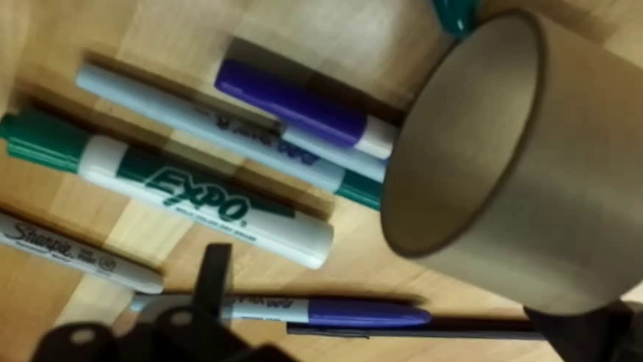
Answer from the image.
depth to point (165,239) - 232 millimeters
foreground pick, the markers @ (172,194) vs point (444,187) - point (444,187)
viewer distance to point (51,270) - 257 millimeters
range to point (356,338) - 272 millimeters
